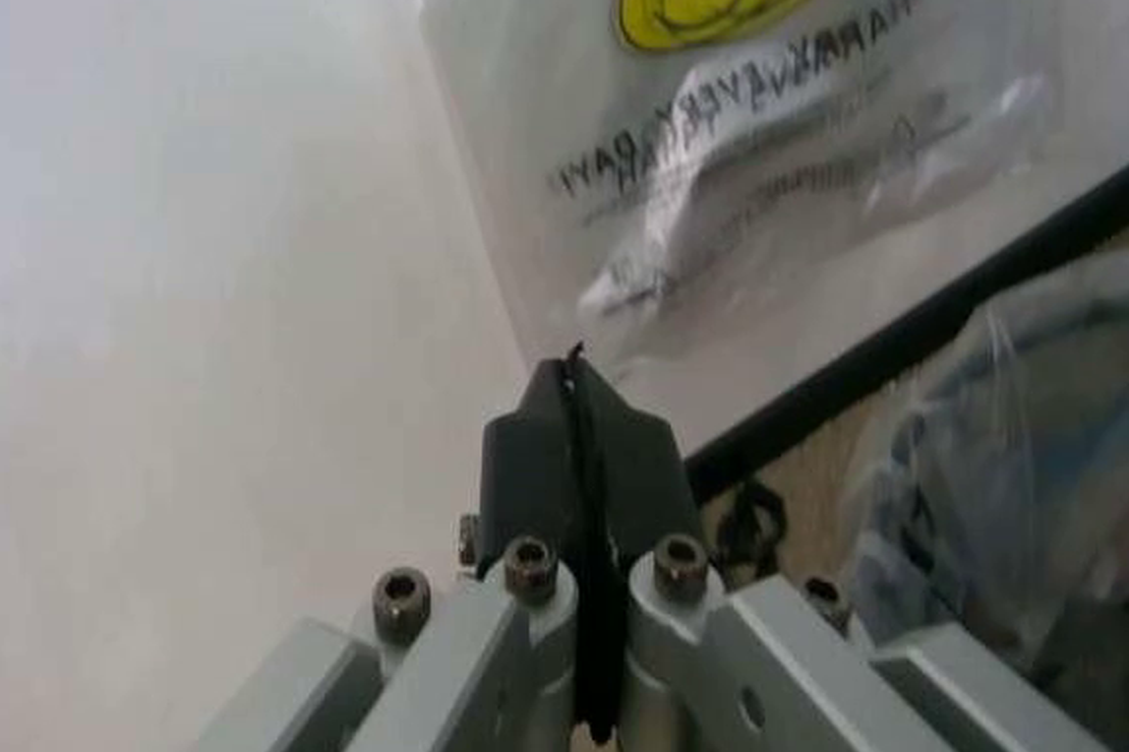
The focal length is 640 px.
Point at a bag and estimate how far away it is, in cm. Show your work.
Position in the image: (695, 103)
Edge pixels: (463, 143), (1033, 143)
Span in pixels = 1033 − 463 = 570 px
Physical span ≈ 36.1 cm
Distance from the camera = focal length × physical span / span in pixels = 640 × 36.1 / 570 = 40.5 cm
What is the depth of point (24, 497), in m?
0.449
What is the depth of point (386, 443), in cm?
50.3
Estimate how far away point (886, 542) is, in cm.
26.6
